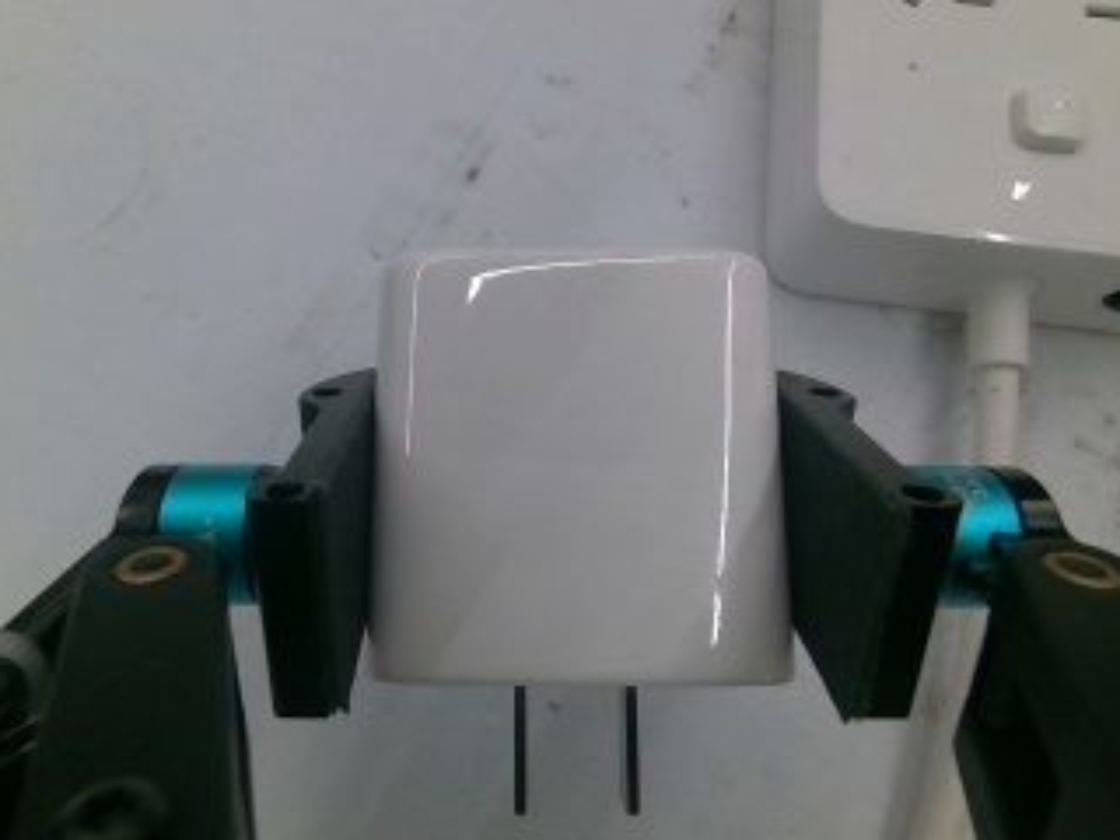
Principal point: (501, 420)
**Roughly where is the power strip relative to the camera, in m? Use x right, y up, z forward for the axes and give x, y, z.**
(0.096, 0.053, 0.142)

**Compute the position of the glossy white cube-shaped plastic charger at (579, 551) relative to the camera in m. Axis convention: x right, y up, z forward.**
(0.008, -0.013, 0.074)

